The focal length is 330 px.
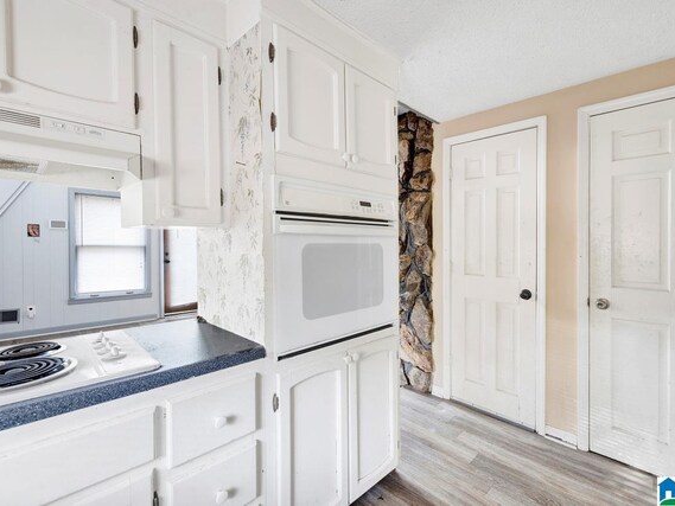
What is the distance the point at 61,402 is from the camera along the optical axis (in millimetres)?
885

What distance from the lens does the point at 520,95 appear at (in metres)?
2.19

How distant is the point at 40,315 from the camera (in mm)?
3494

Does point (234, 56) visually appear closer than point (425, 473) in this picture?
Yes

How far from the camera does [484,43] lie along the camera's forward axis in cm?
165

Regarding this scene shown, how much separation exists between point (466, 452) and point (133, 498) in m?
1.85

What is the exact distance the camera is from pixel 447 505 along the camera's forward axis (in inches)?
65.0

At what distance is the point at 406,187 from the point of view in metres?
2.93

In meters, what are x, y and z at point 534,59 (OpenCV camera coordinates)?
(1.10, -1.07, 1.78)

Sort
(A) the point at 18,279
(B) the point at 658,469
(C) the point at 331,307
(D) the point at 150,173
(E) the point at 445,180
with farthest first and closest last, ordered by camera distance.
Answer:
(A) the point at 18,279, (E) the point at 445,180, (B) the point at 658,469, (C) the point at 331,307, (D) the point at 150,173

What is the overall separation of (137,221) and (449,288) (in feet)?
7.24

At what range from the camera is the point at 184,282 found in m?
4.34

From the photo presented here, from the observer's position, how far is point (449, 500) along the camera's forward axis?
5.52ft

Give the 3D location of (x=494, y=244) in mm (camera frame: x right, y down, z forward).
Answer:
(1167, -61, 2397)

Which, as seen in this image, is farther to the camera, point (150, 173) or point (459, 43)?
point (459, 43)

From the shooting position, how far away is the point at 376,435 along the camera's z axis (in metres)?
1.70

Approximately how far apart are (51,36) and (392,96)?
1.38 m

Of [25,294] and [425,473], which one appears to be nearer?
[425,473]

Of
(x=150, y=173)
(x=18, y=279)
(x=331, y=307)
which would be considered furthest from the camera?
(x=18, y=279)

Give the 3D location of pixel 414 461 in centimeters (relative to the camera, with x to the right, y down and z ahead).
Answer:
(47, 127, 199)

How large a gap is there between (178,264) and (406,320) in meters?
3.00

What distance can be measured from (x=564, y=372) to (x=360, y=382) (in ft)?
4.85

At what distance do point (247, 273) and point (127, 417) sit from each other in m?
0.59
